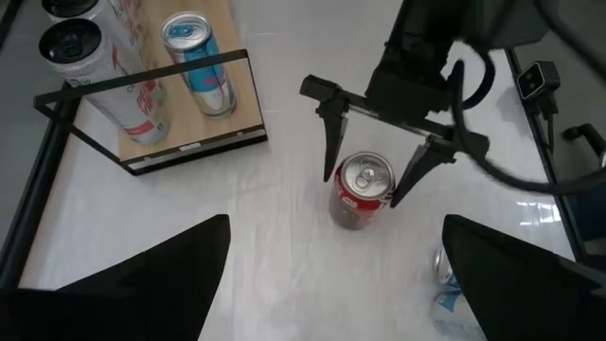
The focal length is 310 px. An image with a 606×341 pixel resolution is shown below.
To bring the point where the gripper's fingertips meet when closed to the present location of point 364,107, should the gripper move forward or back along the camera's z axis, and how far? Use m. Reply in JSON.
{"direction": "forward", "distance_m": 0.190}

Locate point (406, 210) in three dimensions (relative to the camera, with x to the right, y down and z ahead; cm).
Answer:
(14.0, 5.2, 42.4)

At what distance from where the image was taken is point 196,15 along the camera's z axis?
0.322 metres

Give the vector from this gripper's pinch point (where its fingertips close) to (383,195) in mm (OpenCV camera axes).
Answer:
(68, 3, 196)

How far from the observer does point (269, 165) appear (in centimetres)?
44.9

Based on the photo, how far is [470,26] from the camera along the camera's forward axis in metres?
0.211

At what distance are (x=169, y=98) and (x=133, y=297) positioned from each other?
0.436m

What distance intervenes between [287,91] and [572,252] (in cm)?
46.3

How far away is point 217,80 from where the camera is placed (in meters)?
0.358

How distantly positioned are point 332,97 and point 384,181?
10.0 centimetres

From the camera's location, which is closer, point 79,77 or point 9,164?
point 79,77

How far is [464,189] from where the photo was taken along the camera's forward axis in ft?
1.430

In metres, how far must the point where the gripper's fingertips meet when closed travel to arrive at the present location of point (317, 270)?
0.303

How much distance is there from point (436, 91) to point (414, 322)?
0.277 metres

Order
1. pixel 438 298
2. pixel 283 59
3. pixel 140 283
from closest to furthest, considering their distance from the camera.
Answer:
pixel 140 283, pixel 438 298, pixel 283 59

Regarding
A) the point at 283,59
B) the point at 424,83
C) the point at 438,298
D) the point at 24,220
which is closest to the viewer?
the point at 424,83

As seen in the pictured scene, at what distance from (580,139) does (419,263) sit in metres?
1.430

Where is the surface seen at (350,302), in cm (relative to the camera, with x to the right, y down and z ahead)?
(5.6, 16.0, 37.9)

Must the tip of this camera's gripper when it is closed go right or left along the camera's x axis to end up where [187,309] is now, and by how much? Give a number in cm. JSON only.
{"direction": "left", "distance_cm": 4.0}

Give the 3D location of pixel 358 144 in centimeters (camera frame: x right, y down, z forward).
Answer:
(8.0, -4.4, 46.3)

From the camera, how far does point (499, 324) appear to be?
0.259ft

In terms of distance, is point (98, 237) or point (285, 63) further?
point (285, 63)

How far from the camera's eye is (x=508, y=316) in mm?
76

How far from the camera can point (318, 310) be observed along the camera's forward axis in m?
0.376

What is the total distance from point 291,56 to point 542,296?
519mm

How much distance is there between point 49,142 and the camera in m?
0.454
